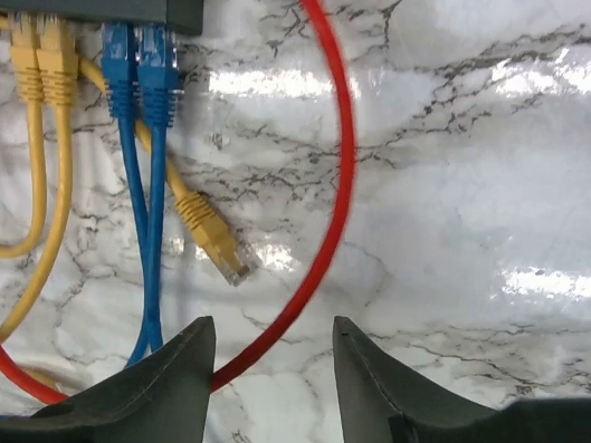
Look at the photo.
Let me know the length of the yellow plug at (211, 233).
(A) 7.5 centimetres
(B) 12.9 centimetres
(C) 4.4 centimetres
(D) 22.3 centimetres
(C)

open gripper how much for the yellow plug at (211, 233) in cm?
1.5 centimetres

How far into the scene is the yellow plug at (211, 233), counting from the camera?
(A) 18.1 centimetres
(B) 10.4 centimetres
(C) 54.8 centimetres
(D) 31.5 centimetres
(A)

